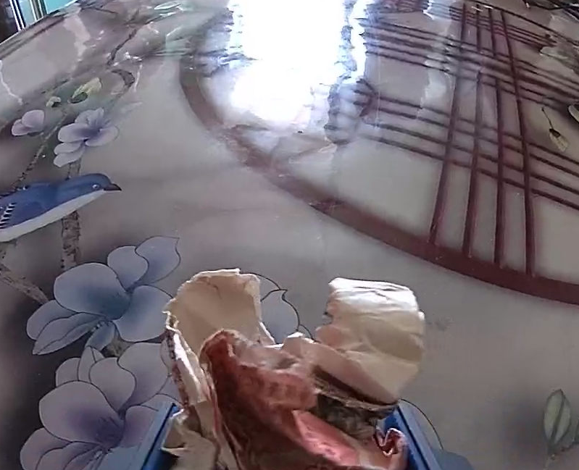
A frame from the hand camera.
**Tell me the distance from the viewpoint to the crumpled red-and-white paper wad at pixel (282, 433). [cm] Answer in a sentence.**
That's 8.3 cm.

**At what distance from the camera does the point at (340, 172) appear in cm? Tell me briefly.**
Approximately 19.8 cm.

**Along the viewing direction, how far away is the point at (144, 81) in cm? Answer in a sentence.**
The depth is 26.2 cm.

